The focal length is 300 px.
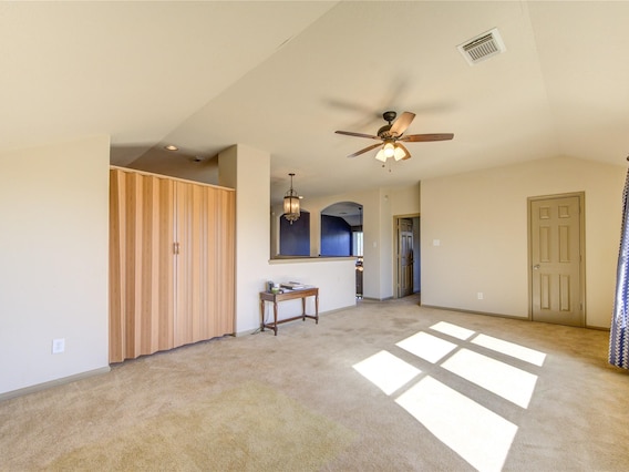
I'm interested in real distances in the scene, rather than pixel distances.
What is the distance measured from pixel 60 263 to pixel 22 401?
3.59 feet

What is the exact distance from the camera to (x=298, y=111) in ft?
10.5

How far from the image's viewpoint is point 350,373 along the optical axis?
9.24 ft

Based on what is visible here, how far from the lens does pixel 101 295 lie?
2.97 metres

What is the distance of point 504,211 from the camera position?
5.06 meters

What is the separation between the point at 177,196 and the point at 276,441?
9.30ft

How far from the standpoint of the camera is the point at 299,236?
35.8ft

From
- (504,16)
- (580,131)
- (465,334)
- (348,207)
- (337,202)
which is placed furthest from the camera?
(348,207)

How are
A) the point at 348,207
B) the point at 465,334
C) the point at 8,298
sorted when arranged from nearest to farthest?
the point at 8,298 → the point at 465,334 → the point at 348,207

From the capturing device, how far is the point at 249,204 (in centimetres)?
436

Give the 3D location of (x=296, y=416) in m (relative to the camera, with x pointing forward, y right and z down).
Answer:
(2.13, -0.12, 1.27)

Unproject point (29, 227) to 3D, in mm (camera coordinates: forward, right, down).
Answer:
(2616, -2367, -69)

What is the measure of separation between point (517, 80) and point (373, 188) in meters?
4.44

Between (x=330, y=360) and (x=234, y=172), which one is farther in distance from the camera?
(x=234, y=172)

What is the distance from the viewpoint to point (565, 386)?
2.49 meters

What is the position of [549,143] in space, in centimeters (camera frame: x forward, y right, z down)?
(403, 327, -128)

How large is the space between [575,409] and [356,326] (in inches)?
107

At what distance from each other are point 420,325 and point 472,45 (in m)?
3.70

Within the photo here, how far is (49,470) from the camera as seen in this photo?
1.69 metres

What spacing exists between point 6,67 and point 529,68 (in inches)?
135

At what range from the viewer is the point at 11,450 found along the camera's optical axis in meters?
1.87

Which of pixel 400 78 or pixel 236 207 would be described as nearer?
pixel 400 78

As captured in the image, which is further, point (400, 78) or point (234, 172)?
point (234, 172)
